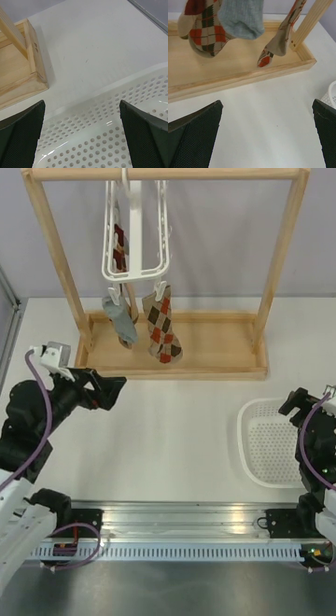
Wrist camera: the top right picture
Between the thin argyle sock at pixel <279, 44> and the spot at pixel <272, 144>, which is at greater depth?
the spot at pixel <272, 144>
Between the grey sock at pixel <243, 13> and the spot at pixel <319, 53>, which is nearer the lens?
the grey sock at pixel <243, 13>
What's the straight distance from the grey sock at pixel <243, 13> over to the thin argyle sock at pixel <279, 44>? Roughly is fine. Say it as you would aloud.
eight centimetres
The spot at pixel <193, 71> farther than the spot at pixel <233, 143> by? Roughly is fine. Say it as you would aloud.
seven centimetres
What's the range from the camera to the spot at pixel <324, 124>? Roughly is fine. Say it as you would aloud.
eleven centimetres
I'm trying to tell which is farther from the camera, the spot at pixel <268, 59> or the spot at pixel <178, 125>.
the spot at pixel <268, 59>
